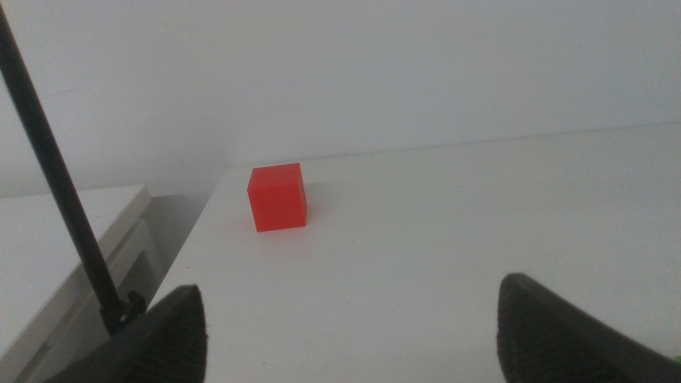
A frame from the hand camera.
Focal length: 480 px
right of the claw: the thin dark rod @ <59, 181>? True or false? False.
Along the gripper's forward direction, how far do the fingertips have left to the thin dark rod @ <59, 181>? The thin dark rod @ <59, 181> lies ahead of the gripper tips, along the gripper axis, by 31.4cm.
